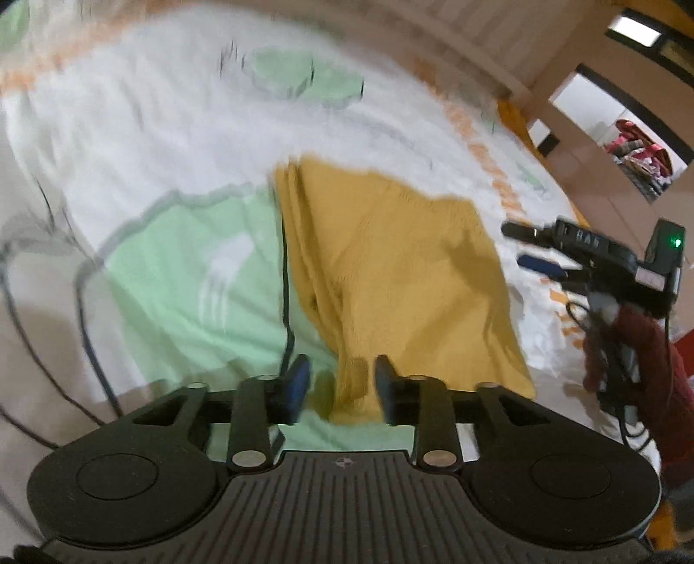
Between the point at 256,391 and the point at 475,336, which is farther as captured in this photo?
the point at 475,336

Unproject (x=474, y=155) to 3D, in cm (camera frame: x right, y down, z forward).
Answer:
(26.2, -27.4, 57.6)

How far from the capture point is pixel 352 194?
0.797 ft

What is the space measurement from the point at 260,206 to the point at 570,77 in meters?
1.476

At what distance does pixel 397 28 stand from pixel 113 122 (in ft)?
3.936

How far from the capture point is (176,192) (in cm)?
19.8

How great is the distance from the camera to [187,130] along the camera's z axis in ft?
0.815

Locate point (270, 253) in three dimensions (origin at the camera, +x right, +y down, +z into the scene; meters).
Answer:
(-0.048, -0.024, 0.205)

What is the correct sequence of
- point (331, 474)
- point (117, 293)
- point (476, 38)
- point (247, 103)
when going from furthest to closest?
1. point (476, 38)
2. point (247, 103)
3. point (117, 293)
4. point (331, 474)

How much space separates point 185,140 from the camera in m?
0.240

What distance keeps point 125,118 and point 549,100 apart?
1493 mm

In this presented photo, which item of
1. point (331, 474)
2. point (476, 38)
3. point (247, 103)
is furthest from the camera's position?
point (476, 38)

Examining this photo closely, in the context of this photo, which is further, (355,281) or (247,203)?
(247,203)

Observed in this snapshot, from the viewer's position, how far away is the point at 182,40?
14.47 inches

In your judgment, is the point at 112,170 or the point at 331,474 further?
the point at 112,170

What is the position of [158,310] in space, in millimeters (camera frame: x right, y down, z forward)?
(-96, 10, 148)

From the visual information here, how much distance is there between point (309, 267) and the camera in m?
0.195

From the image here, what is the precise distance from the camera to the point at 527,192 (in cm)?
61.9

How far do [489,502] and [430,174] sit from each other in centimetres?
42.9

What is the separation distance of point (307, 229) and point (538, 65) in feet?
5.039

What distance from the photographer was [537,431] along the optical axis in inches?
2.49

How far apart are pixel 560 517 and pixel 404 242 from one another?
210 mm

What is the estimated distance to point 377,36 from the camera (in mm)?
893
